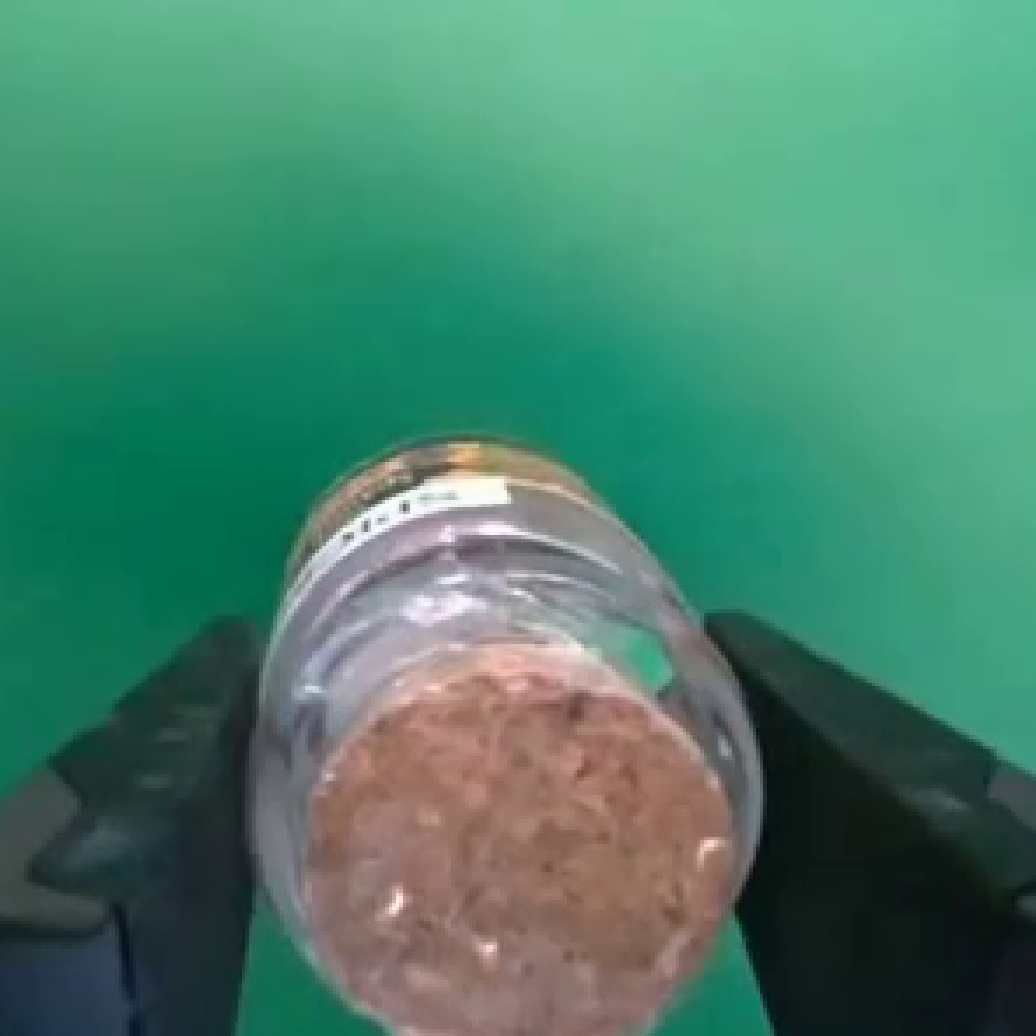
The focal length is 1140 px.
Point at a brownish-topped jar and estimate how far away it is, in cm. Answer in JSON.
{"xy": [509, 761], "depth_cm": 7.8}
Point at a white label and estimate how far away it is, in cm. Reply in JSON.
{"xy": [453, 491], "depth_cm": 10.4}
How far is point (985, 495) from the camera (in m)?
0.138
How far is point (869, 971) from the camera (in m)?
0.074
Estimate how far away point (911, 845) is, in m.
0.068
